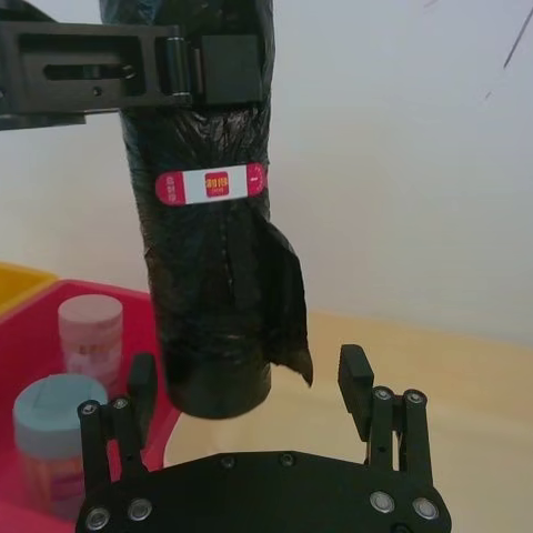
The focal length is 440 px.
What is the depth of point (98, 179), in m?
0.49
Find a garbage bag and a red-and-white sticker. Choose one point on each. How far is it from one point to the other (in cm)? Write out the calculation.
Garbage bag: pixel (227, 291), depth ≈ 14.5 cm
Red-and-white sticker: pixel (188, 188), depth ≈ 13.1 cm
Offset in the image plane ≈ 3.4 cm
Depth offset = 14.5 − 13.1 = 1.4 cm
Total distance = √(offset in the image plane² + depth offset²) = √(3.4² + 1.4²) = 3.7 cm
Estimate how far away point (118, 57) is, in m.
0.12
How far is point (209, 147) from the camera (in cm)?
12.7
